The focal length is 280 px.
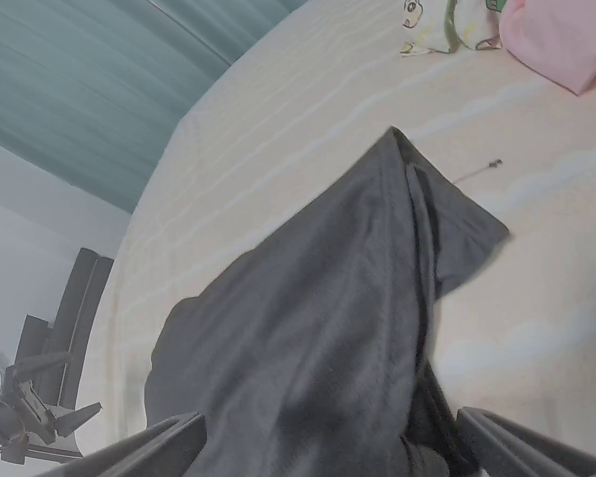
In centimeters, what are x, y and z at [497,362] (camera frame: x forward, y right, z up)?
(9.4, 8.7, -5.2)

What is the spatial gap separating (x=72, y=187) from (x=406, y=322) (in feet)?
9.136

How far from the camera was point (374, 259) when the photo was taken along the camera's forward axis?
0.479 feet

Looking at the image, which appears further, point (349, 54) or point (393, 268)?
point (349, 54)

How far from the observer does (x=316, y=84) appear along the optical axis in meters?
0.362

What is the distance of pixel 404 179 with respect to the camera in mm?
153

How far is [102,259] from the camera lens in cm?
204.5

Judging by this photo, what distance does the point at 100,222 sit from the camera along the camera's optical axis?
2.127 m

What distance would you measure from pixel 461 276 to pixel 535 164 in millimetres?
79

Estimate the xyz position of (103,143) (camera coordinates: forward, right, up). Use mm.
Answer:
(1787, -1410, 721)

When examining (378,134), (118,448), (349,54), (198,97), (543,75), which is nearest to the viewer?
(118,448)

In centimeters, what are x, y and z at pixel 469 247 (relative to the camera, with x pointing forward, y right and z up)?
(12.3, 8.5, -0.3)

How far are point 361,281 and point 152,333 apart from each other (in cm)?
34.7

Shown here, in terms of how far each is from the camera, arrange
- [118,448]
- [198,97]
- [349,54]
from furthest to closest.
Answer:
1. [198,97]
2. [349,54]
3. [118,448]

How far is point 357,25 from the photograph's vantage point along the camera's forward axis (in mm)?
389

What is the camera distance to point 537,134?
127 mm

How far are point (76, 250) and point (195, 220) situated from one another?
217.4 cm

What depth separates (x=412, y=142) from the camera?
191mm

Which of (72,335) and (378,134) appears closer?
(378,134)

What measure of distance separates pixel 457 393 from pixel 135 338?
47.9 cm

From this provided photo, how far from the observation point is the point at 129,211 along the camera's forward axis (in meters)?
2.355

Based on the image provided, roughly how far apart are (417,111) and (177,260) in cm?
36.9

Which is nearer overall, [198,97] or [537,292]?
[537,292]
